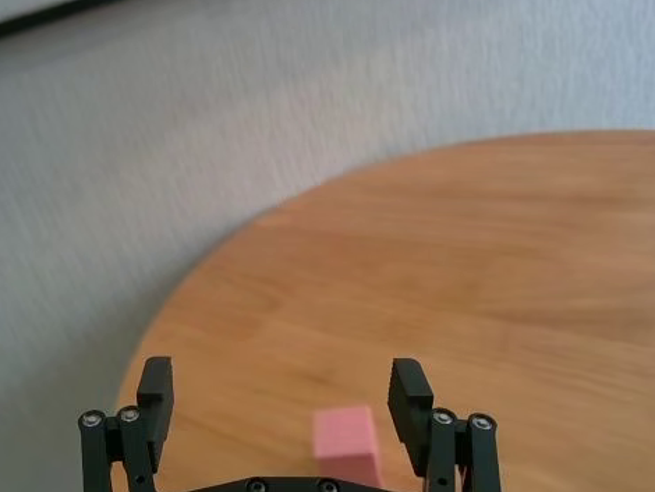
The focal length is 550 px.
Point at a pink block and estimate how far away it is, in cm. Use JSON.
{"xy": [344, 439], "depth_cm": 27.8}
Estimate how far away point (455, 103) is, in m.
0.65
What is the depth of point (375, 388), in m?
0.34
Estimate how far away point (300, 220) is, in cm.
55.0
